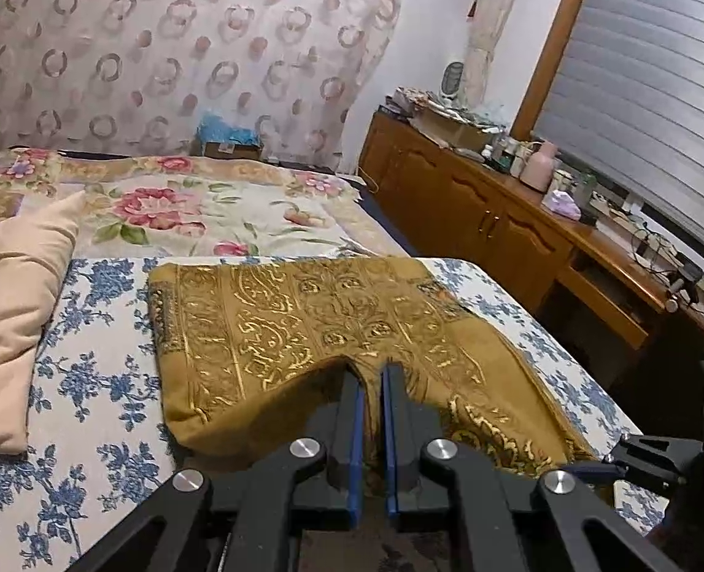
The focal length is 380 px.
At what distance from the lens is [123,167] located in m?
1.067

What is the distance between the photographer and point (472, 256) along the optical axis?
1.575 metres

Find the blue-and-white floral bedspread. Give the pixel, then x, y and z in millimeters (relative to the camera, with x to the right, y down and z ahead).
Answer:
(78, 381), at (-190, 65, 207)

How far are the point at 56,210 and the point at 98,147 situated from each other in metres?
1.757

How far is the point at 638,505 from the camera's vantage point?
235mm

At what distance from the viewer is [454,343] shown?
310mm

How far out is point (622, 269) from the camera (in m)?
1.077

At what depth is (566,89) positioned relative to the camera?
153.0 centimetres

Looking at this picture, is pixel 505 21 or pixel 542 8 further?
pixel 505 21

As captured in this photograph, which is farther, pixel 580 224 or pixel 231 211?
pixel 580 224

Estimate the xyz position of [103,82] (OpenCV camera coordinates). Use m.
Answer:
(-1.220, -0.975, 1.359)

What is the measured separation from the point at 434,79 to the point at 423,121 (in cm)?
58.3

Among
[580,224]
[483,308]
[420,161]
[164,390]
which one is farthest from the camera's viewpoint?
[420,161]

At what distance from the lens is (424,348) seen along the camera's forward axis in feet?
0.977

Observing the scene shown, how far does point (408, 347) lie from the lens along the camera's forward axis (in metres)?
0.299

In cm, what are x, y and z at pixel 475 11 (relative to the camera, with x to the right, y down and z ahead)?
(69.9, -162.2, 173.0)

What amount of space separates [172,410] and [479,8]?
2370mm

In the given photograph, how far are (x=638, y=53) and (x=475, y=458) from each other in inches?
79.35
